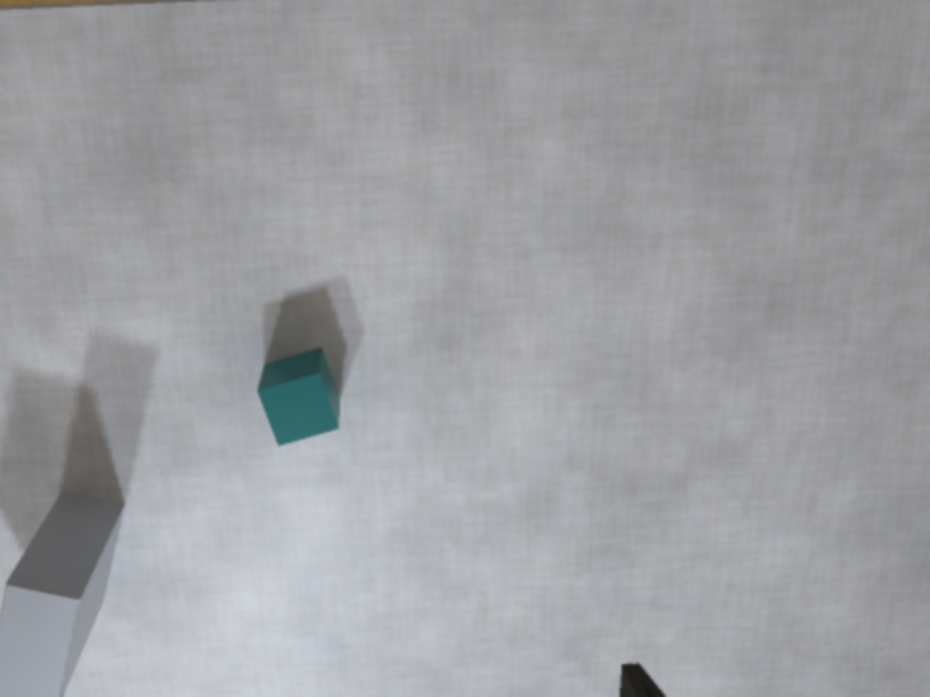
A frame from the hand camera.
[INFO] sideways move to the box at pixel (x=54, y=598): Left 132 mm
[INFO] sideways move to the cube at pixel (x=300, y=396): Left 22 mm
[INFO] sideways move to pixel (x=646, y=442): Right 158 mm
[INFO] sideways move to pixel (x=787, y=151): Right 212 mm
